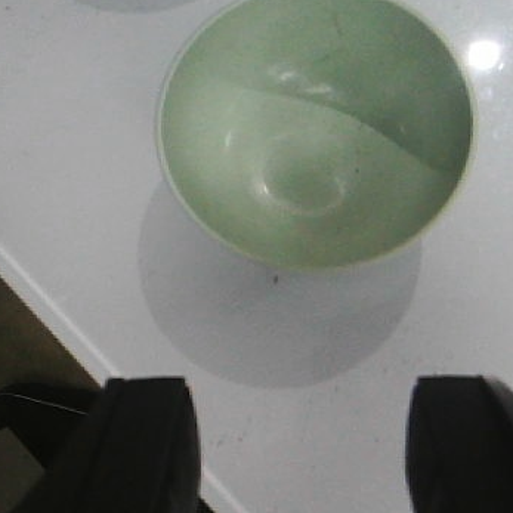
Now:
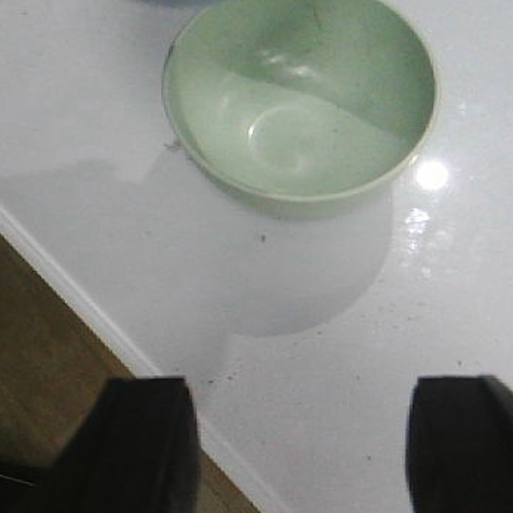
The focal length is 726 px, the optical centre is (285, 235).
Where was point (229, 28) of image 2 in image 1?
[234, 43]
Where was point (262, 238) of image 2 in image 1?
[274, 279]
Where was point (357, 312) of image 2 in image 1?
[376, 366]
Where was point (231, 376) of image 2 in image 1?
[240, 437]
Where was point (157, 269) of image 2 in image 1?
[161, 315]
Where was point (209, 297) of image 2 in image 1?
[216, 348]
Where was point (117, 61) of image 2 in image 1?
[115, 64]
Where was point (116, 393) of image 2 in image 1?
on the gripper
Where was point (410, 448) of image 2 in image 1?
on the gripper
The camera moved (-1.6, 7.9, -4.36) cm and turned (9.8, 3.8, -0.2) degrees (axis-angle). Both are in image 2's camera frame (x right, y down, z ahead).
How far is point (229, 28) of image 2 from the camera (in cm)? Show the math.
Same point in image 1: (234, 43)
Lens distortion: small
Corrected for the turn = (234, 43) rotated by (-9.8, -3.8, 0.2) degrees = (188, 170)
Shift in y = 170 − 28 = 142 px
Pixels from centre = 170 − 235 = -65 px
Depth = (focal length × move down − pixels from centre × move ahead) ÷ shift = (726 × 7.9 − (-65) × (-4.36)) ÷ 142 = (5735.4 − 283.4) ÷ 142 = 5452 ÷ 142 = 38.4 cm
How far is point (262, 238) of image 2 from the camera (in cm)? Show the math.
Same point in image 1: (274, 279)
Lens distortion: small
Corrected for the turn = (274, 279) rotated by (-9.8, -3.8, 0.2) degrees = (224, 406)
Shift in y = 406 − 238 = 168 px
Pixels from centre = 406 − 235 = 171 px
Depth = (focal length × move down − pixels from centre × move ahead) ÷ shift = (726 × 7.9 − 171 × (-4.36)) ÷ 168 = (5735.4 − (-745.56)) ÷ 168 = 6480.96 ÷ 168 = 38.6 cm
